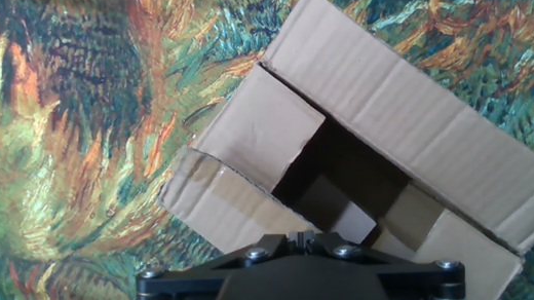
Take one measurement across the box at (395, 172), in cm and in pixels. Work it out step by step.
Physical size ≈ 20.3 cm
Endpoints: (253, 69), (521, 264)
Size in the image = √((521 − 253)² + (264 − 69)²) = 331 px
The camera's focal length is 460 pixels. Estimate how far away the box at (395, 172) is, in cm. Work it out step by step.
Distance = focal length × physical size / size in the image = 460 × 20.3 / 331 = 28.2 cm
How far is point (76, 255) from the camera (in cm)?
43.1
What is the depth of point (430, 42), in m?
0.43
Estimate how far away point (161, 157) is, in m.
0.43
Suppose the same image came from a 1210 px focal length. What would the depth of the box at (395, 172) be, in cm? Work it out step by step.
Distance = focal length × physical size / size in the image = 1210 × 20.3 / 331 = 74.2 cm
